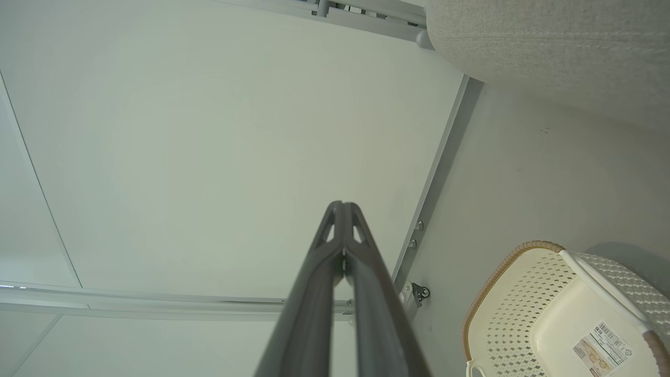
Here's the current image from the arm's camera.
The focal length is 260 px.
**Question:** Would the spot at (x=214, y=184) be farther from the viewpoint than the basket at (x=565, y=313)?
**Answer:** yes

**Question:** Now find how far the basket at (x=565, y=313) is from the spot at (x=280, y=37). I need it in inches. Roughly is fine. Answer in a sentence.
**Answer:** The direct distance between the spot at (x=280, y=37) and the basket at (x=565, y=313) works out to 31 in.

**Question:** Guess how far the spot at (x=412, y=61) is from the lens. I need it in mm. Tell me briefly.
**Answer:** The spot at (x=412, y=61) sits 629 mm from the camera.

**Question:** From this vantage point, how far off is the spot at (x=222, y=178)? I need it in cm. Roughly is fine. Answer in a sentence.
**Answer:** The spot at (x=222, y=178) lies at roughly 77 cm from the camera.

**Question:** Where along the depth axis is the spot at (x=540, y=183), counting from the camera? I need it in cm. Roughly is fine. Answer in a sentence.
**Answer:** The camera is separated from the spot at (x=540, y=183) by 52 cm.

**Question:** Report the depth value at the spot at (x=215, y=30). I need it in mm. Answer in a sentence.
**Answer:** The z-distance from the camera to the spot at (x=215, y=30) is 580 mm.

